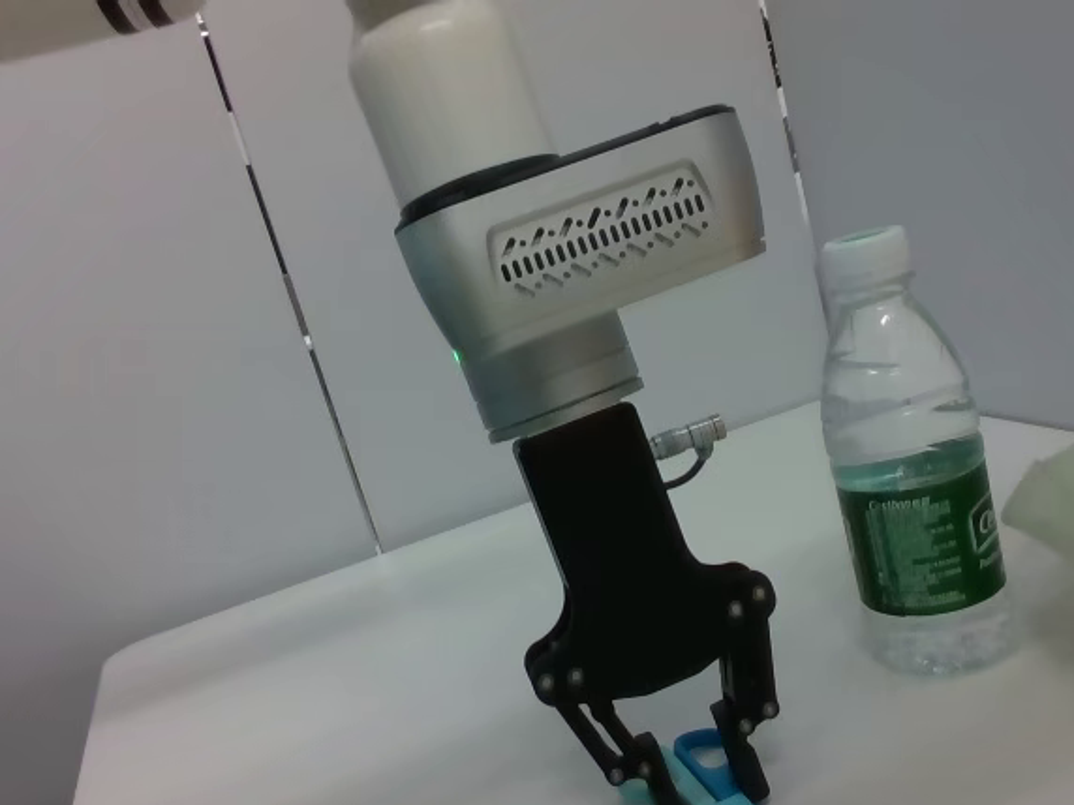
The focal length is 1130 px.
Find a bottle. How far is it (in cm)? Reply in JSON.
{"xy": [911, 486], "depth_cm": 43.8}
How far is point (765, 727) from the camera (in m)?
0.458
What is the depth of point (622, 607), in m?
0.368
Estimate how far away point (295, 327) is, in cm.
80.8
